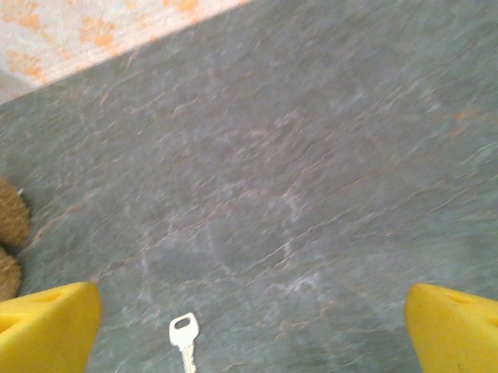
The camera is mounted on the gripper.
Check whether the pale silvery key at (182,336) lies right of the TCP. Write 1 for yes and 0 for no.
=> 0
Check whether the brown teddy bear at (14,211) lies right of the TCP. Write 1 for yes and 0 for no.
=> 0
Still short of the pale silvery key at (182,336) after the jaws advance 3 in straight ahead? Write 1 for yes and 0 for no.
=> 1
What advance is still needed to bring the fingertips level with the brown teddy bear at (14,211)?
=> 22.9 cm
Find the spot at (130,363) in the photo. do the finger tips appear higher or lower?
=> higher
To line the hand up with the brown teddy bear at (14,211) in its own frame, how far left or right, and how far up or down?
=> left by 27.4 cm, down by 10.8 cm
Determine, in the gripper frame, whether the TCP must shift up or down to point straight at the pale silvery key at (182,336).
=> down
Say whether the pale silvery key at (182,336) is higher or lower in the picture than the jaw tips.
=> lower
